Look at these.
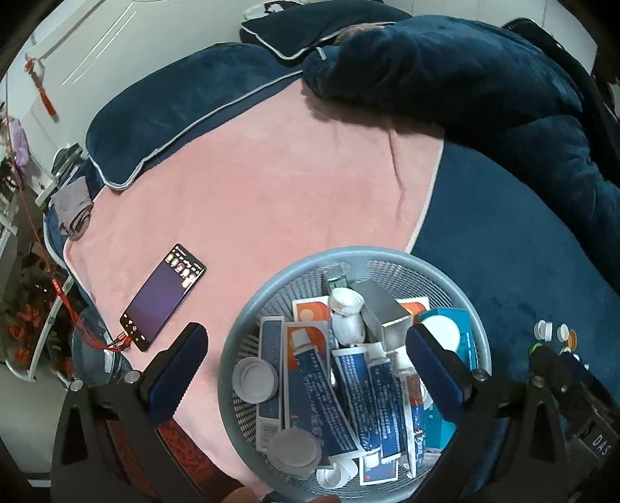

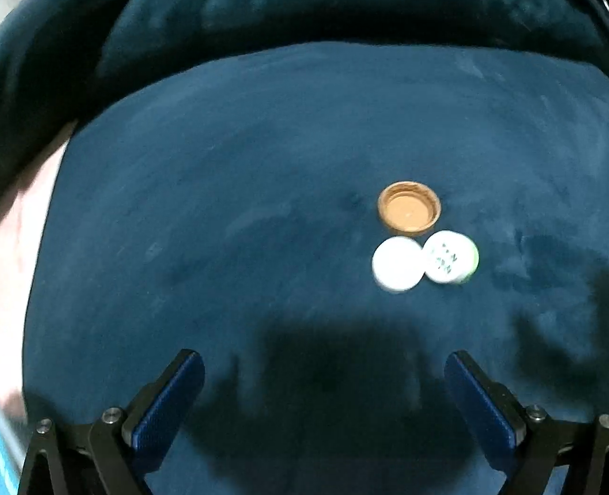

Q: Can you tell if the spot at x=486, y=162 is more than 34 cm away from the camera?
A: no
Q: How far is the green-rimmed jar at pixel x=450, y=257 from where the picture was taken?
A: approximately 14.9 cm
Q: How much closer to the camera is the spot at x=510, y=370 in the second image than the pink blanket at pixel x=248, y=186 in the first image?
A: 23.4 cm
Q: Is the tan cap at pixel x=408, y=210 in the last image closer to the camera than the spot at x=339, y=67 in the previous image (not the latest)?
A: yes
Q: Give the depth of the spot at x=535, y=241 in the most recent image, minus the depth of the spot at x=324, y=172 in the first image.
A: -21.7 cm
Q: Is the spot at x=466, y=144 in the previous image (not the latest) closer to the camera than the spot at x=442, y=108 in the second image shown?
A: no
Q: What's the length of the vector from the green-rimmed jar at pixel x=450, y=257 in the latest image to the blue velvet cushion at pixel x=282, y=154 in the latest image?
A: approximately 14.8 cm
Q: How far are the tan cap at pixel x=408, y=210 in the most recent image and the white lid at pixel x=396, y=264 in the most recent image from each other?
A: approximately 4.3 cm
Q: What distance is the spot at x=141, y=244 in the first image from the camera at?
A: approximately 30.7 cm
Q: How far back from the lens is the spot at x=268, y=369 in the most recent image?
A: approximately 15.3 cm
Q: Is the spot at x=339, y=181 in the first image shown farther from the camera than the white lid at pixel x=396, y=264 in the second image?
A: yes
